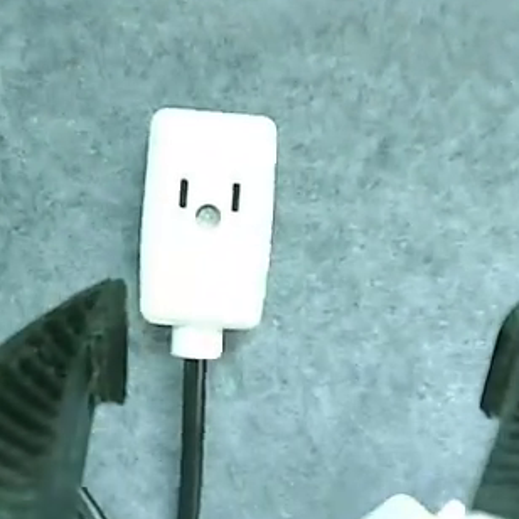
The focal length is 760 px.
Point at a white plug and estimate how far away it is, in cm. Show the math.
Position in the image: (211, 164)
Edge pixels: (196, 357), (216, 112)
Apparent size = sqrt((216 - 196)^2 + (357 - 112)^2) = 246 px
Real size: about 5.7 cm
Distance = focal length * real size / apparent size = 760 * 5.7 / 246 = 17.6 cm
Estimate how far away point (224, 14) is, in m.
0.204
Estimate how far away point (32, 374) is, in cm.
10.0
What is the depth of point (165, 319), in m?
0.176
